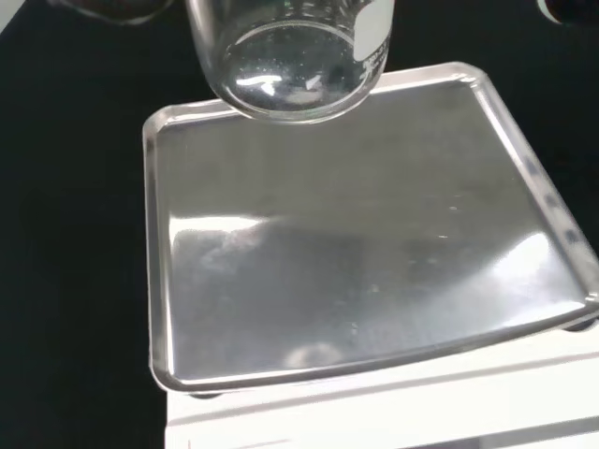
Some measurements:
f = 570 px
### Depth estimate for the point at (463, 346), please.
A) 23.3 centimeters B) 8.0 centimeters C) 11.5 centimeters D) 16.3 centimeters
A

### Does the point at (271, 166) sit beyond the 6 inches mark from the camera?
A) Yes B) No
A

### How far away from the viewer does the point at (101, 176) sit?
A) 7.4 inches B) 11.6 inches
B

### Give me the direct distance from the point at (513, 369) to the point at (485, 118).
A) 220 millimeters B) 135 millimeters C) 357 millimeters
B

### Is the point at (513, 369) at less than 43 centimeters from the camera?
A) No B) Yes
B

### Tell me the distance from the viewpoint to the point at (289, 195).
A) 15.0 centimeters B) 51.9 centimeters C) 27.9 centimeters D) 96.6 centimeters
C

